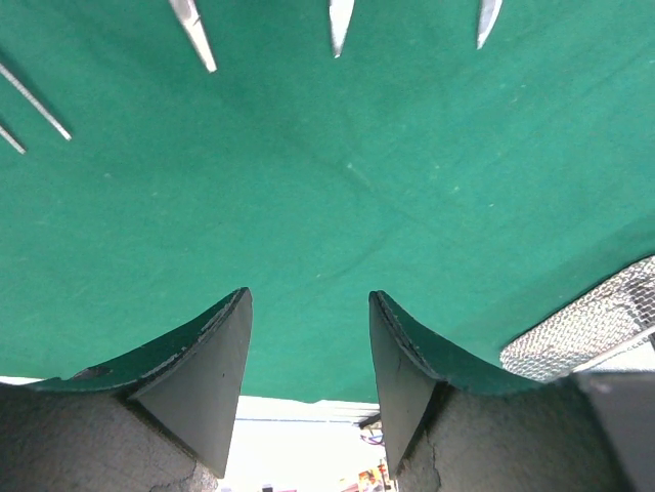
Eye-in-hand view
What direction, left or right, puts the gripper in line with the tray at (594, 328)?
right

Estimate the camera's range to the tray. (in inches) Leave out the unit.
16.9

